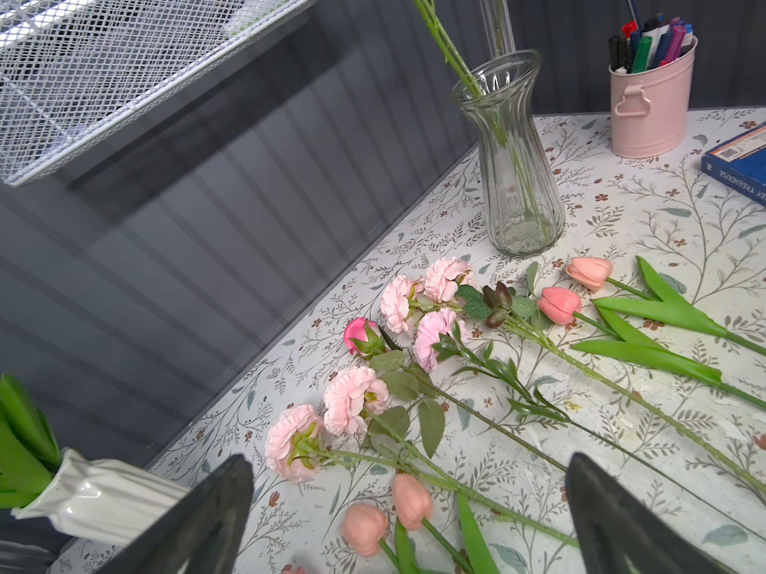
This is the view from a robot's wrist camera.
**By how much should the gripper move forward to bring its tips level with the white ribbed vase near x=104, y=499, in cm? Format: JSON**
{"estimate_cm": 11.8}

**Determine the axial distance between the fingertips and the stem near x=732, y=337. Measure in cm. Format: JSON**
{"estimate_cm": 17.0}

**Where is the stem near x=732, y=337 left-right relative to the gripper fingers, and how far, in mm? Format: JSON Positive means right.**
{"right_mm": 288}

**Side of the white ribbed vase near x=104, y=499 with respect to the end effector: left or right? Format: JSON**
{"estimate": "left"}

